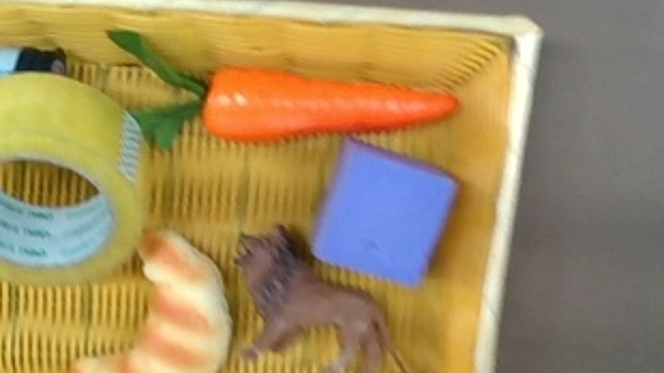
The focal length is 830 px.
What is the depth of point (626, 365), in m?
0.524
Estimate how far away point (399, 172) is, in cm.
43.7
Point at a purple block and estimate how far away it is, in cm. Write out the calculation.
Pixel: (384, 211)
Edges: (364, 272), (403, 156)
Span in pixels = √((403 − 364)² + (272 − 156)²) = 122 px
Actual span ≈ 6.5 cm
Depth = focal length × actual span / span in pixels = 830 × 6.5 / 122 = 44.2 cm
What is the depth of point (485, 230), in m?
0.453
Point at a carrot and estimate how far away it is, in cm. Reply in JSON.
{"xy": [251, 103], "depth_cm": 45.3}
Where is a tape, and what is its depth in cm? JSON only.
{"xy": [41, 118], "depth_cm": 40.1}
